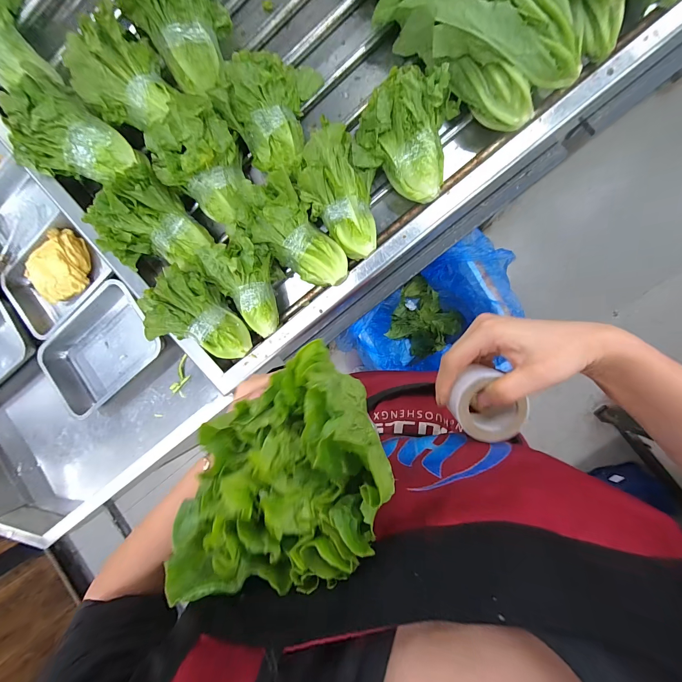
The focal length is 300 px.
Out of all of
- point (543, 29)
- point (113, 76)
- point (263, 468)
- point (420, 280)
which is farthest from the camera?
point (420, 280)

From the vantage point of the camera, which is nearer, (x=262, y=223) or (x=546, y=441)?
(x=262, y=223)

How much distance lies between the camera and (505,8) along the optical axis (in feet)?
1.321

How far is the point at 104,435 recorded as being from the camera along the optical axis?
774mm

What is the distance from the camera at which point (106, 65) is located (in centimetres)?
44.9

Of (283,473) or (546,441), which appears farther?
(546,441)

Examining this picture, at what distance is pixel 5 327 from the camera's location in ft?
2.540

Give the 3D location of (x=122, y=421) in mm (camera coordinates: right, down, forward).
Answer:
(-560, 207, 761)

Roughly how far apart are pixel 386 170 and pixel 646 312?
133.6cm

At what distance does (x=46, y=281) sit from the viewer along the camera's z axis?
2.412ft

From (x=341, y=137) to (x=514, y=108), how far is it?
0.921 feet

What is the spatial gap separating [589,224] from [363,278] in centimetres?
126.9

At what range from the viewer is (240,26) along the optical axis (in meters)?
0.528

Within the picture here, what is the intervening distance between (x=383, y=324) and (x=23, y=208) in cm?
108.1

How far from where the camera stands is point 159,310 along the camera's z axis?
483mm

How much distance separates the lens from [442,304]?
1116 millimetres

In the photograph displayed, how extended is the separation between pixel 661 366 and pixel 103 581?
0.497 m

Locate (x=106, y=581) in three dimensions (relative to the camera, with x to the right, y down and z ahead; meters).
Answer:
(-0.216, 0.222, 0.274)

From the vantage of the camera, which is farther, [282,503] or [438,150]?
[438,150]

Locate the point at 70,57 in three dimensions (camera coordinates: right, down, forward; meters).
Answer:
(-0.400, -0.419, 0.439)

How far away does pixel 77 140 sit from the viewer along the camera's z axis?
481 millimetres

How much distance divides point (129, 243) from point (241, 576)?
521 millimetres

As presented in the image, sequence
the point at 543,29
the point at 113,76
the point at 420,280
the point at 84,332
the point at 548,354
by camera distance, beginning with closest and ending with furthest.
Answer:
the point at 548,354
the point at 543,29
the point at 113,76
the point at 84,332
the point at 420,280
